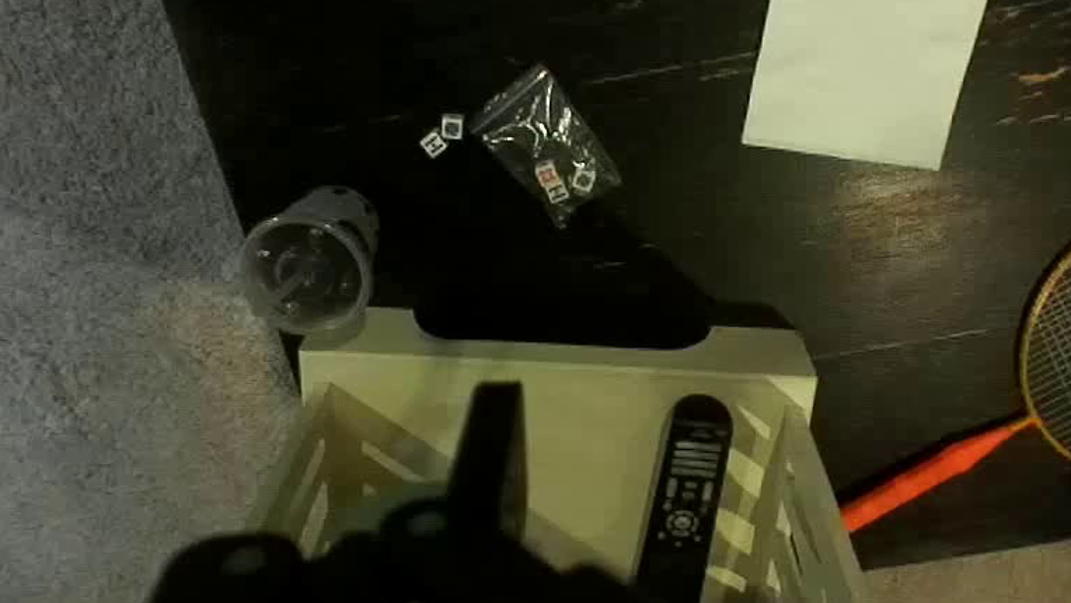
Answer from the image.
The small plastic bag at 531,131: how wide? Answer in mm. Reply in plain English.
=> The small plastic bag at 531,131 has a width of 73 mm.
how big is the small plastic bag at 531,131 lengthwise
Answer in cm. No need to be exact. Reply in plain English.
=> In real life, the small plastic bag at 531,131 is about 11 cm long.
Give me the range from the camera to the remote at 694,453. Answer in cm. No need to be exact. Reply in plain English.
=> Seen from the camera, the remote at 694,453 lies at a depth of 82 cm.
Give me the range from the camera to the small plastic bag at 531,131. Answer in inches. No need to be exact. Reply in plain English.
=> The small plastic bag at 531,131 sits 32 in from the camera.
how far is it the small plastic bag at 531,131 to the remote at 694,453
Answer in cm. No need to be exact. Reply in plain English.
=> The small plastic bag at 531,131 and the remote at 694,453 sit about 29 cm from each other.
